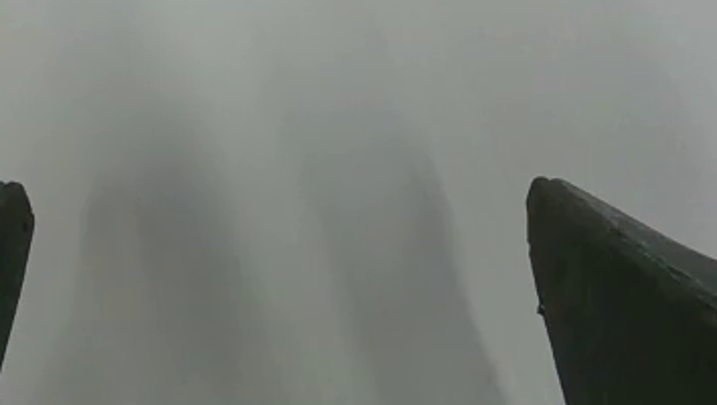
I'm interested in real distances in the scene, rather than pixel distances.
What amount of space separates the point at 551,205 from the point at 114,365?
0.093 meters

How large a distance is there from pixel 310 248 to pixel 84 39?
0.229ft

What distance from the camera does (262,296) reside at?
18.7 centimetres

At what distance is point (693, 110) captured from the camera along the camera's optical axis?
0.219 m

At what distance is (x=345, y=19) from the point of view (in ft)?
0.678

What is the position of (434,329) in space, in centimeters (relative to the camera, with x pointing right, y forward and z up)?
(1.6, 19.2, -2.6)

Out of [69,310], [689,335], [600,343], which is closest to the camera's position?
[689,335]

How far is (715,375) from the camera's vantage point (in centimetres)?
9.1

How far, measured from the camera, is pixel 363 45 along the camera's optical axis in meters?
0.206

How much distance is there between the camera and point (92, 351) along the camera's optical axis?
0.177 metres

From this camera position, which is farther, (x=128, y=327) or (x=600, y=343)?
(x=128, y=327)

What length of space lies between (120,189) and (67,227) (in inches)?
0.53

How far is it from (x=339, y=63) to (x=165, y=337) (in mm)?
73

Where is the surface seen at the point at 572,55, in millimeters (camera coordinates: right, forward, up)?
(52, 216, 36)

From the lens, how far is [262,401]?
18.2 centimetres

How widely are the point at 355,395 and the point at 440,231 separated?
40mm

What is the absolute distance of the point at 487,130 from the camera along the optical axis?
0.677ft

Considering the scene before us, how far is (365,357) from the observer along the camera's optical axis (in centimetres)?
18.8

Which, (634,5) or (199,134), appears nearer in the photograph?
(199,134)

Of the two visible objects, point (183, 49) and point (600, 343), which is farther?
point (183, 49)

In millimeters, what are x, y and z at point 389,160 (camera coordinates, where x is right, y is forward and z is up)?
(7, 200, 10)

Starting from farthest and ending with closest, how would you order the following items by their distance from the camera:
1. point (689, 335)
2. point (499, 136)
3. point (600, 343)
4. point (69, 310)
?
point (499, 136) > point (69, 310) > point (600, 343) > point (689, 335)
